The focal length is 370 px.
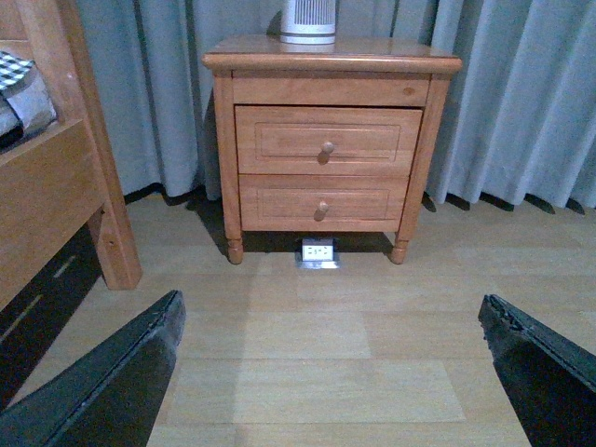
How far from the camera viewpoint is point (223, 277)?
89.7 centimetres

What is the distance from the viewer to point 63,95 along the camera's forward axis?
23.52 inches

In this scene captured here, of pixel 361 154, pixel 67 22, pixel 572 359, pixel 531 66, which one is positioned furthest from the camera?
pixel 531 66

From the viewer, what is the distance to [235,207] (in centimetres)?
83.0

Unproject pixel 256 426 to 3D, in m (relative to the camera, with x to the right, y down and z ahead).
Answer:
(-0.065, 0.314, 0.586)

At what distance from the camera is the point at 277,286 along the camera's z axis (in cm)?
87.8

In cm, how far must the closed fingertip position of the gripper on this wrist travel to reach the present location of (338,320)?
71.6

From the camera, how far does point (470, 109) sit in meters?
1.04

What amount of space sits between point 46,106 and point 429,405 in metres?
0.79

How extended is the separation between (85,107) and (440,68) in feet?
2.07

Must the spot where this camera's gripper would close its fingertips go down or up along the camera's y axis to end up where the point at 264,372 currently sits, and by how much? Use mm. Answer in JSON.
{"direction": "down", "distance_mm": 240}

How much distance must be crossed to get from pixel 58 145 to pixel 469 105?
99.0 cm

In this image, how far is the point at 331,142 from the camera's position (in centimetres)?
77.0

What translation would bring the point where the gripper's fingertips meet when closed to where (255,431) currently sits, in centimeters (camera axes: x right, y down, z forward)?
(-7.5, 29.7, 47.9)

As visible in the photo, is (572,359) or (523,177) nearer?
(572,359)

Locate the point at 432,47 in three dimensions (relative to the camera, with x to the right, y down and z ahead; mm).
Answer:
(306, -410, 836)

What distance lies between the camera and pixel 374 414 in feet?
2.00

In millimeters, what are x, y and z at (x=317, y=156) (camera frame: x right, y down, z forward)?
(41, -152, 784)

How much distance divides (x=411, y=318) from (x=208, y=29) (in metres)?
0.81

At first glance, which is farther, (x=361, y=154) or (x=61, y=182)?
(x=361, y=154)

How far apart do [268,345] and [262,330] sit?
4.4cm

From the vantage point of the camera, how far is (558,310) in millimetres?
834

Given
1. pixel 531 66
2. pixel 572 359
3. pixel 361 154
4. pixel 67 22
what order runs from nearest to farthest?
pixel 572 359
pixel 67 22
pixel 361 154
pixel 531 66

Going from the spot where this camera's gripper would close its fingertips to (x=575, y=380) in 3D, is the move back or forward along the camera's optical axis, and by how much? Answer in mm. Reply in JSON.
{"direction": "back", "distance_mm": 31}

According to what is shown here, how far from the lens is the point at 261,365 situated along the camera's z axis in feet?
2.25

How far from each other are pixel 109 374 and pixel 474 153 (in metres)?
1.22

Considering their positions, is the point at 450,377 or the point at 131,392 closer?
the point at 131,392
